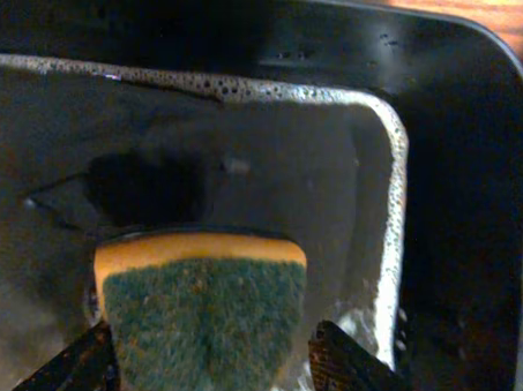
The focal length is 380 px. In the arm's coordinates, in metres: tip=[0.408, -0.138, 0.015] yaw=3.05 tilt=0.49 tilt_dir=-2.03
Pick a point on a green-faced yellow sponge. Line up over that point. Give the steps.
Green-faced yellow sponge: at (203, 311)
Spot straight below the gripper: (212, 340)
Offset right in the image ≈ -0.005 m
Offset up in the image ≈ 0.013 m
Image right, in the arm's axes = (cos(yaw), sin(yaw)) = (cos(3.05), sin(3.05)) = (-0.996, 0.091)
Image up, in the arm's axes = (-sin(yaw), cos(yaw)) = (-0.091, -0.996)
Move = offset right · image right + offset up · image up = -0.005 · (-0.996, 0.091) + 0.013 · (-0.091, -0.996) = (0.004, -0.013) m
Goal = tip + move = (0.408, -0.138) + (0.004, -0.013) = (0.412, -0.151) m
Length of the move = √(0.004² + (-0.013)²) = 0.014 m
Lined up already (within 0.02 m)? 0.014 < 0.02, so yes
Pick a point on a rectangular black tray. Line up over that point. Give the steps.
Rectangular black tray: at (468, 138)
Spot straight below the gripper: (212, 340)
Offset right in the image ≈ 0.068 m
Offset up in the image ≈ 0.053 m
Image right, in the arm's axes = (cos(yaw), sin(yaw)) = (cos(3.05), sin(3.05)) = (-0.996, 0.091)
Image up, in the arm's axes = (-sin(yaw), cos(yaw)) = (-0.091, -0.996)
Move = offset right · image right + offset up · image up = 0.068 · (-0.996, 0.091) + 0.053 · (-0.091, -0.996) = (-0.073, -0.047) m
Goal = tip + move = (0.408, -0.138) + (-0.073, -0.047) = (0.335, -0.185) m
Length of the move = √((-0.073)² + (-0.047)²) = 0.087 m
Lined up already (within 0.02 m)? 0.087 ≥ 0.02, so no
